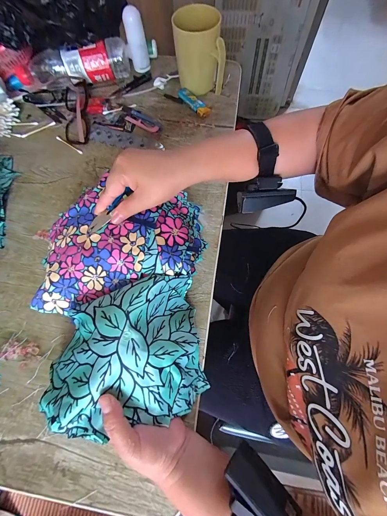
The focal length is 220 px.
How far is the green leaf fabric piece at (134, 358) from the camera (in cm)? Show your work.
Edge pixels: (46, 388), (209, 387)
True size: about 19.5 cm
Size in pixels = sqrt((209 - 46)^2 + (388 - 387)^2) = 163 px
Distance = focal length * true size / size in pixels = 220 * 19.5 / 163 = 26.3 cm
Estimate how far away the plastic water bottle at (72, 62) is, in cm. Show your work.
Edge pixels: (14, 74), (128, 53)
True size: about 23.6 cm
Size in pixels = sqrt((128 - 14)^2 + (74 - 53)^2) = 116 px
Distance = focal length * true size / size in pixels = 220 * 23.6 / 116 = 44.8 cm
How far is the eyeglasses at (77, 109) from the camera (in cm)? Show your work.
Edge pixels: (79, 81), (79, 144)
True size: about 12.5 cm
Size in pixels = 144 - 81 = 63 px
Distance = focal length * true size / size in pixels = 220 * 12.5 / 63 = 43.7 cm
